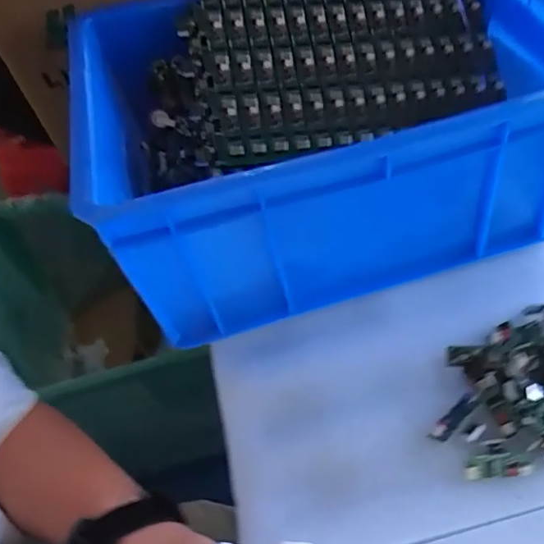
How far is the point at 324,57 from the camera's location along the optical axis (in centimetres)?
43.7

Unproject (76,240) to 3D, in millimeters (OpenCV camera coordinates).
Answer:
(-394, -52, 1182)

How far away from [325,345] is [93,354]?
0.967 m

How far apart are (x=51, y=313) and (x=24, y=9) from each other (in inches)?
32.93

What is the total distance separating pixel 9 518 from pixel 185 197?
21.4 centimetres

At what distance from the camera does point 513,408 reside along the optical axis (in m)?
0.292

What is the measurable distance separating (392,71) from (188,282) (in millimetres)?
237

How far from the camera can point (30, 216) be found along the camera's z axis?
1.154m

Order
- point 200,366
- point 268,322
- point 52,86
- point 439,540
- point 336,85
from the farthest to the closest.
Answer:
point 200,366
point 52,86
point 336,85
point 268,322
point 439,540

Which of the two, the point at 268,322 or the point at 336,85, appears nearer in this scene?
the point at 268,322

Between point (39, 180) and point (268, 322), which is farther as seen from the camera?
point (39, 180)

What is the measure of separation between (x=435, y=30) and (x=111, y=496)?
420 millimetres

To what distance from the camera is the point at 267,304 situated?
370mm

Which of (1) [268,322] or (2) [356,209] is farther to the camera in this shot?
(1) [268,322]

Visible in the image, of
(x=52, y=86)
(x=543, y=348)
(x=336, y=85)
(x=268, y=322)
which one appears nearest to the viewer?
(x=543, y=348)

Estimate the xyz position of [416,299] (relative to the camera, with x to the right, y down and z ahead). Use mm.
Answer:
(106, 21, 366)

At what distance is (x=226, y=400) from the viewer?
1.145 feet

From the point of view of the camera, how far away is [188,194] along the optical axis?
297 mm

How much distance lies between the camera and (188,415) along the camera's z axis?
0.850 m

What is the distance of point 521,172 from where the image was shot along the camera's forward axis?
1.106 feet

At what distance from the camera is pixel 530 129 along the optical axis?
0.309 m

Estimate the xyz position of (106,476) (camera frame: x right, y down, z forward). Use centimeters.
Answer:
(-10.3, 13.2, 33.3)

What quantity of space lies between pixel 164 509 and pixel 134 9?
0.384 m
